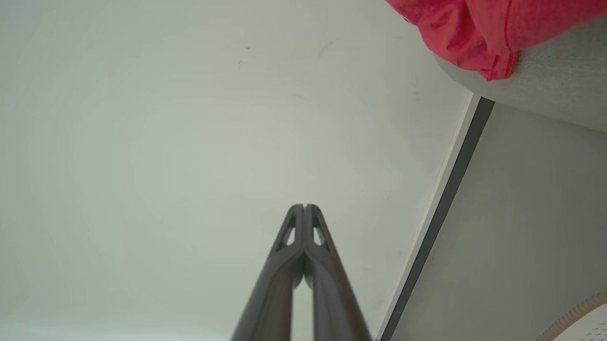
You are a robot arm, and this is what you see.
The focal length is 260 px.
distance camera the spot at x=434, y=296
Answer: 74.7 cm
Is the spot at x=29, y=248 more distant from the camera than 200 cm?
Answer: No
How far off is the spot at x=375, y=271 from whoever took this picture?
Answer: 82.4 cm
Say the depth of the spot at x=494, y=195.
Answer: 58.7 cm
